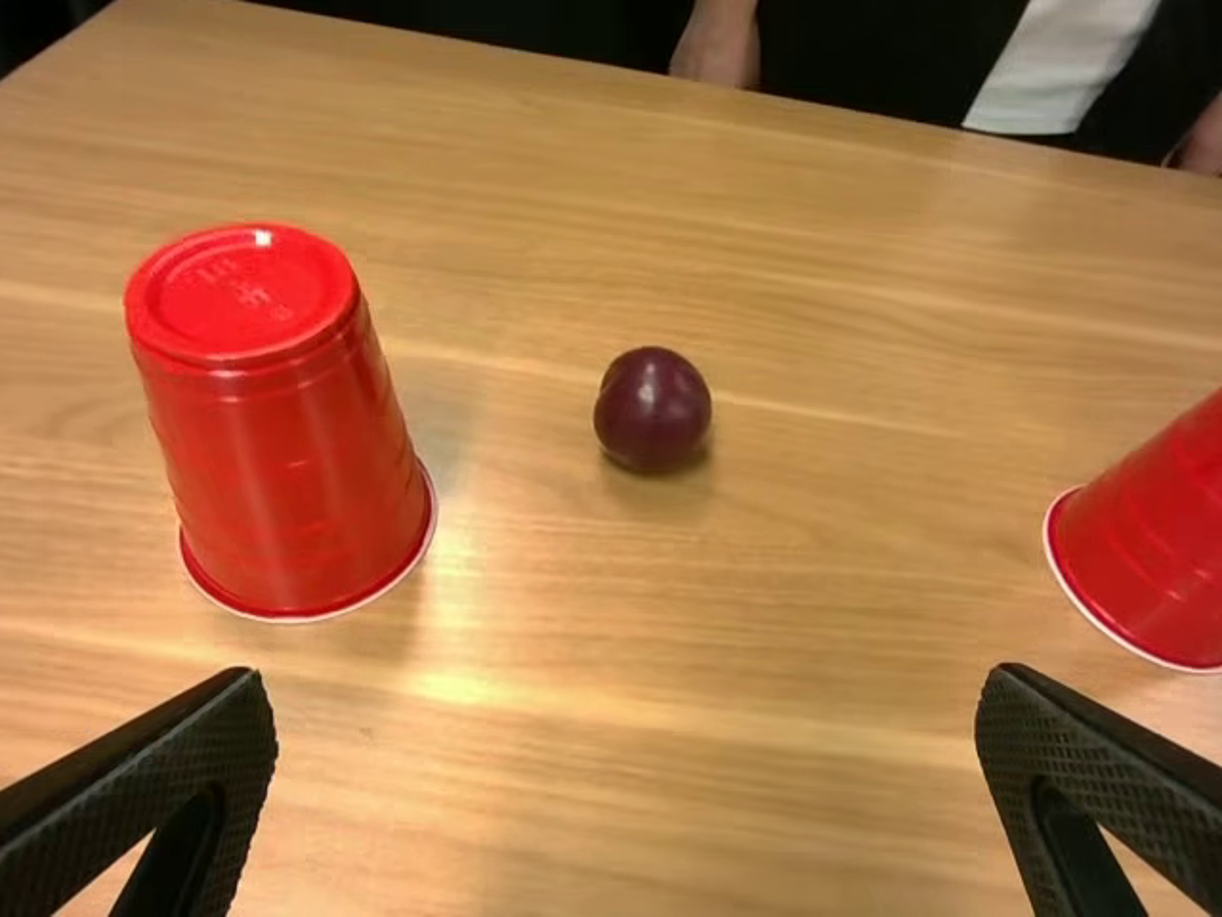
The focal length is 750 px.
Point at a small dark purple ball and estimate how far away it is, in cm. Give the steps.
Pixel: (655, 402)
Endpoints: (653, 346), (653, 470)
Apparent size = 470 - 346 = 124 px
Actual size ~ 5.2 cm
Depth = focal length * actual size / apparent size = 750 * 5.2 / 124 = 31.5 cm
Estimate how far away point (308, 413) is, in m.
0.22
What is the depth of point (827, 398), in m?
0.38
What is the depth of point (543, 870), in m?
0.23
